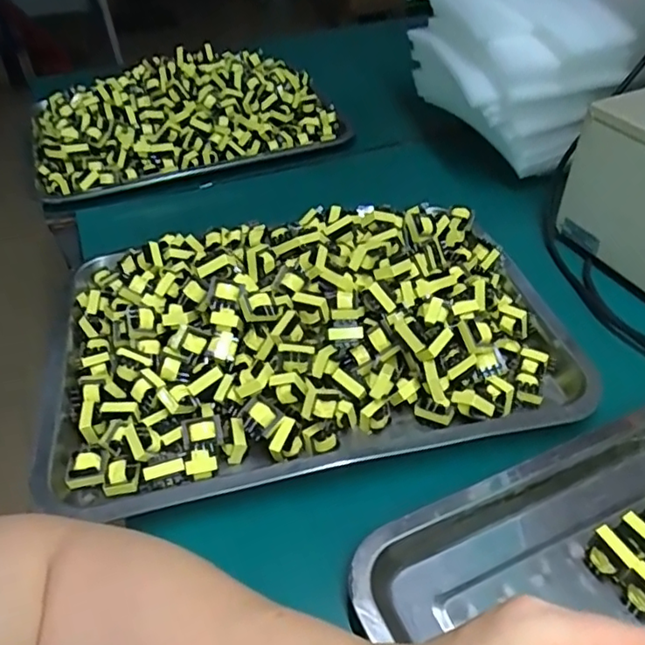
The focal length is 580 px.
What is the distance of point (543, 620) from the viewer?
0.21 m

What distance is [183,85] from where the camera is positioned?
717 mm

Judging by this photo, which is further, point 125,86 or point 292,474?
point 125,86

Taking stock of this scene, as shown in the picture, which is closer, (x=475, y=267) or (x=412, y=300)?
(x=412, y=300)

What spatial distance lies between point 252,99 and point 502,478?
20.84 inches

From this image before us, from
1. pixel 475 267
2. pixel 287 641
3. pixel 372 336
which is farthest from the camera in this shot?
pixel 475 267

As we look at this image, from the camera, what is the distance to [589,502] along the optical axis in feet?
1.22

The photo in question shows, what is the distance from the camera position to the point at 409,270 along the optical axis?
0.45m

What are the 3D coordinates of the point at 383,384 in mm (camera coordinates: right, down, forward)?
(41, 43, 399)

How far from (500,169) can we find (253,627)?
22.00 inches

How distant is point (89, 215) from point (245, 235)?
235 mm

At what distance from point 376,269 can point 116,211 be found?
0.34 meters

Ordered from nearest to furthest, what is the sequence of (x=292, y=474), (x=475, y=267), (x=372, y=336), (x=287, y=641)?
(x=287, y=641), (x=292, y=474), (x=372, y=336), (x=475, y=267)

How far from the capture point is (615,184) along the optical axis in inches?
20.88

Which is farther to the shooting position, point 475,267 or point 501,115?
point 501,115

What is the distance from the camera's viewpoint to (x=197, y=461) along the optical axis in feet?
1.21

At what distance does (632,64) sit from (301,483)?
0.48 m

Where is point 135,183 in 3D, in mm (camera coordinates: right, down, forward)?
(-207, -154, 646)

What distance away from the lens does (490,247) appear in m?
0.51

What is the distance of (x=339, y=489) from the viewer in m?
0.37

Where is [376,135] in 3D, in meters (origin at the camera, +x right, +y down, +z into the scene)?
(0.065, -0.228, 0.711)

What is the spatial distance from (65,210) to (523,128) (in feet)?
1.57

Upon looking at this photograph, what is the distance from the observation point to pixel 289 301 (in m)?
0.42
